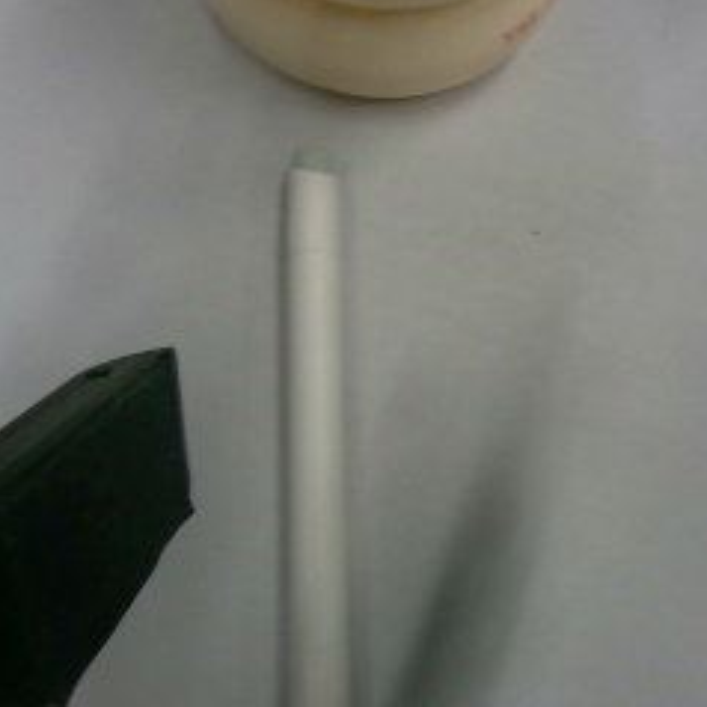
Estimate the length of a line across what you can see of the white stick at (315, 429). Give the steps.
Physical size ≈ 1.5 cm
Endpoints: (283, 429), (343, 429)
Size in the image = 343 − 283 = 60 px
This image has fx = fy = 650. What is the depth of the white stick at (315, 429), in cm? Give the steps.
Distance from the camera = focal length × physical size ÷ size in the image = 650 × 1.5 ÷ 60 = 16.2 cm
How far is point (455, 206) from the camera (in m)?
0.176
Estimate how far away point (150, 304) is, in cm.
16.4
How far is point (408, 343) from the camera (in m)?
0.166
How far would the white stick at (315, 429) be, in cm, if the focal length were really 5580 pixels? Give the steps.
Distance from the camera = focal length × physical size ÷ size in the image = 5580 × 1.5 ÷ 60 = 139.5 cm
